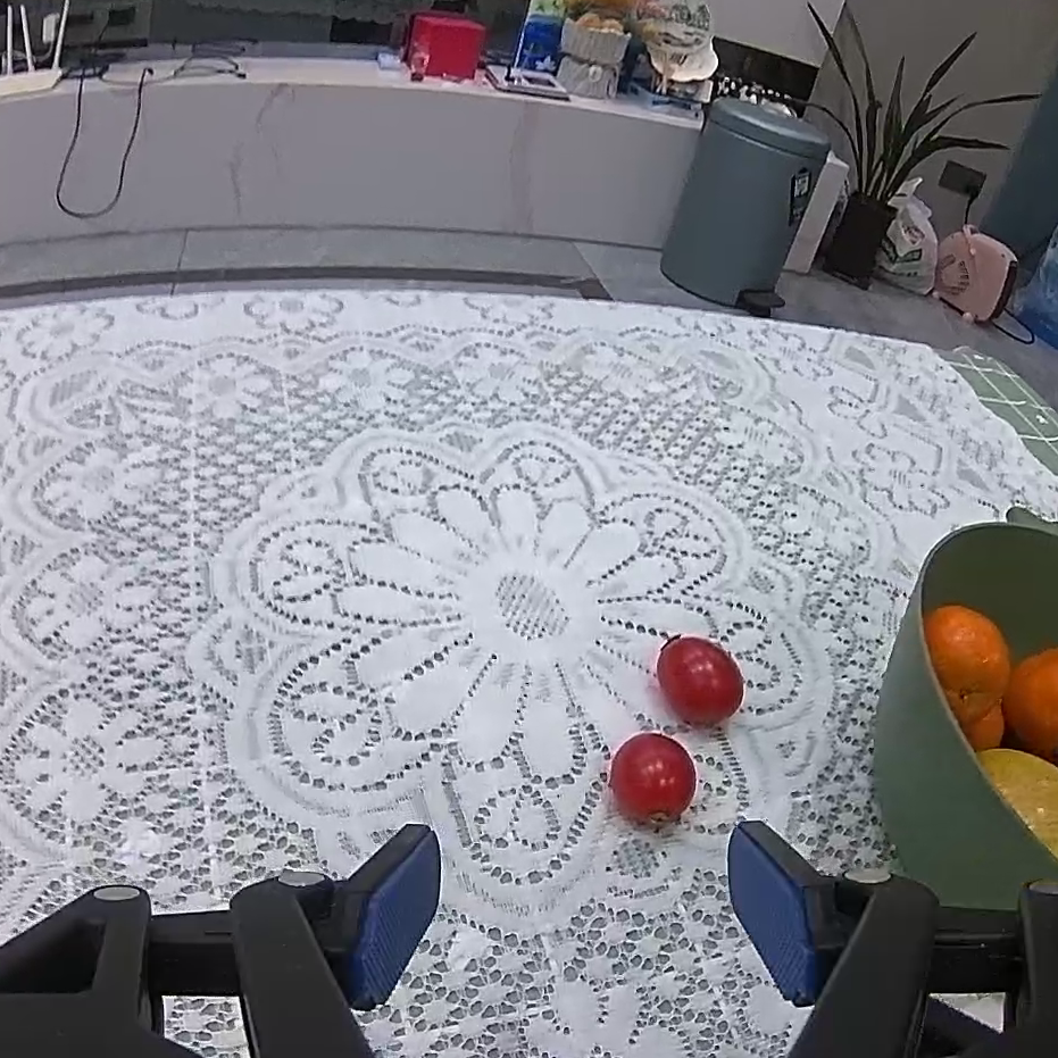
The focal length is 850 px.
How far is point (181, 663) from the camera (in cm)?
28.2
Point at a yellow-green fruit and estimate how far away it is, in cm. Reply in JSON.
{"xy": [1035, 791], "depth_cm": 25.6}
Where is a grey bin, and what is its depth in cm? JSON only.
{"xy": [758, 160], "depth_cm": 141.6}
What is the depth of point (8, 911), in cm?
20.5
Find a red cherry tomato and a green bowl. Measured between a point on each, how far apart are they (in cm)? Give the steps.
Red cherry tomato: at (701, 683), depth ≈ 30.9 cm
Green bowl: at (1048, 591), depth ≈ 34.2 cm
Gap in the image plane ≈ 17.1 cm
Depth gap = 34.2 - 30.9 = 3.3 cm
Straight-line distance = √(gap in the image plane² + depth gap²) = √(17.1² + 3.3²) = 17.4 cm
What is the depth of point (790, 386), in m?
0.54
